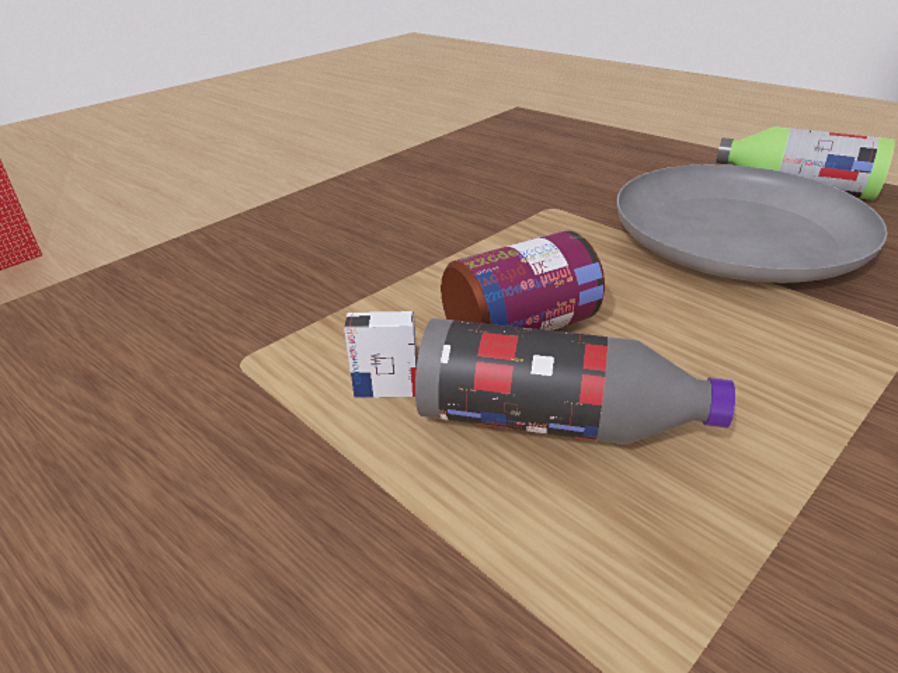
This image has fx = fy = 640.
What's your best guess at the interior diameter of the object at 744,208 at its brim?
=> 0.243 meters
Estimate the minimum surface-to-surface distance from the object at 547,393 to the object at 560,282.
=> 0.010 meters
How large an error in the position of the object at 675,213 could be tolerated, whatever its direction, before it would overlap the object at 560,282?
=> 0.105 meters
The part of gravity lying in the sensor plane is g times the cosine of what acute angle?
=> 35°
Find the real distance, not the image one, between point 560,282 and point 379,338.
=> 0.143 meters
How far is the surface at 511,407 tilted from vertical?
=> 5°
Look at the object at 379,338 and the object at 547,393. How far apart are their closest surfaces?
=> 0.011 meters
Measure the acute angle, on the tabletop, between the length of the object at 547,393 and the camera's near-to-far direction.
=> 76°
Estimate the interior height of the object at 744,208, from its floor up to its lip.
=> 0.028 meters
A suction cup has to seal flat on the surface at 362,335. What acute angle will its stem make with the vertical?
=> 90°
